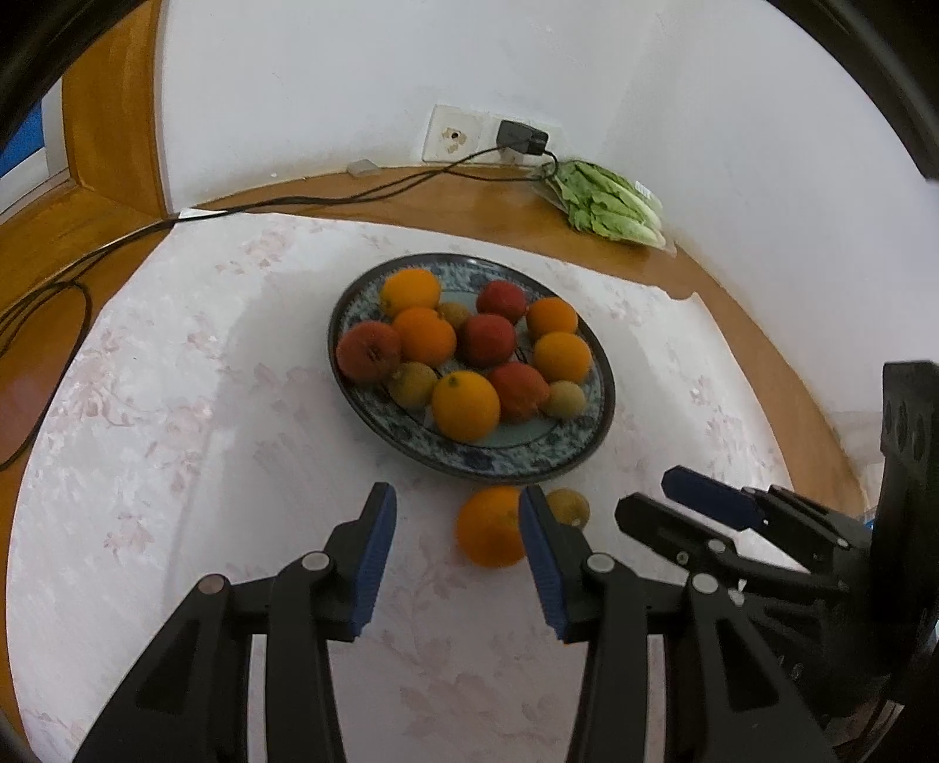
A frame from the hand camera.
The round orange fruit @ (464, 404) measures 3.1 cm across.
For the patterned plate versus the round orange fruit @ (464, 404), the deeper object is the patterned plate.
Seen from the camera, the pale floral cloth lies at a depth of 14.6 cm.
